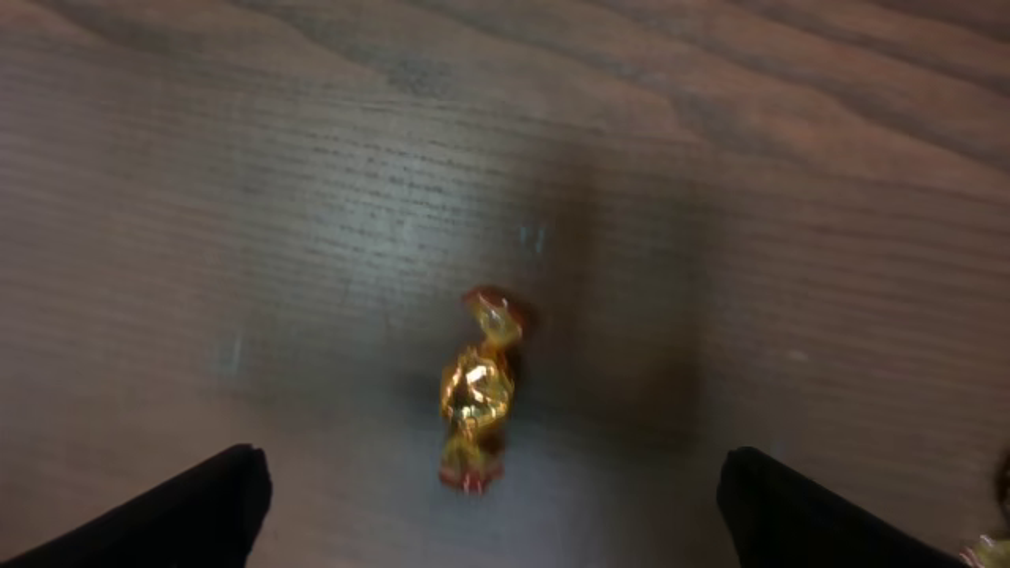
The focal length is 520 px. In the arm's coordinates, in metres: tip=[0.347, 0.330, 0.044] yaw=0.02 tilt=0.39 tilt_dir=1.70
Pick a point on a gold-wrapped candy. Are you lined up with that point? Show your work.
Gold-wrapped candy: pixel (477, 387)
Where the gripper would land: (512, 382)
Error right in the picture ≈ -0.009 m
Error up in the picture ≈ -0.002 m
Picture right, in the arm's axes = (cos(yaw), sin(yaw)) = (cos(0.02), sin(0.02)) = (1.000, 0.020)
Picture up, in the arm's axes = (-sin(yaw), cos(yaw)) = (-0.020, 1.000)
Move = error right × picture right + error up × picture up = -0.009 × (1.000, 0.020) + (-0.002) × (-0.020, 1.000) = (-0.009, -0.002) m
Target = tip + move = (0.347, 0.330) + (-0.009, -0.002) = (0.338, 0.328) m
Distance to move = √((-0.009)² + (-0.002)²) = 0.009 m
Lined up (within 0.02 m)? 0.009 < 0.02, so yes
